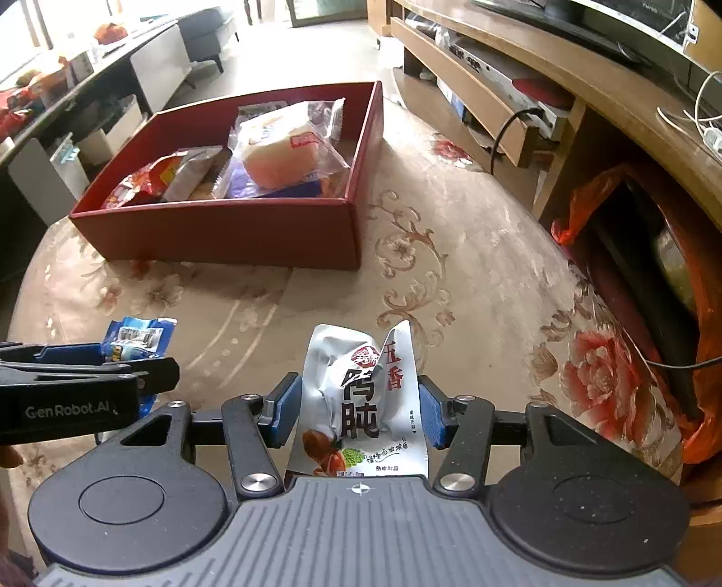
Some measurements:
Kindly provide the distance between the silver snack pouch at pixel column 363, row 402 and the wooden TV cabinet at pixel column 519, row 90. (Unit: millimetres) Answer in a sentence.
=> My estimate is 399 mm.
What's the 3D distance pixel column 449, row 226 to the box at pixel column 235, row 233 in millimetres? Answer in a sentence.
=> It comes to 166 mm.
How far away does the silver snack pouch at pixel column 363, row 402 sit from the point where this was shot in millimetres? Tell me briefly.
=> Roughly 129 mm.
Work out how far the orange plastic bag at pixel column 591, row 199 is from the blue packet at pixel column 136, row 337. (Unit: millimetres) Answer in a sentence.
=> It's about 435 mm.
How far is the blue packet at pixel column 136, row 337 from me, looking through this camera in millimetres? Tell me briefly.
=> Looks like 169 mm.
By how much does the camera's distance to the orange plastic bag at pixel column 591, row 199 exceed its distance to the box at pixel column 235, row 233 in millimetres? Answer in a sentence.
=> It's 76 mm deeper.
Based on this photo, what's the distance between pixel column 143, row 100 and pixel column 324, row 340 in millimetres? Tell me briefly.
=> approx 1198 mm
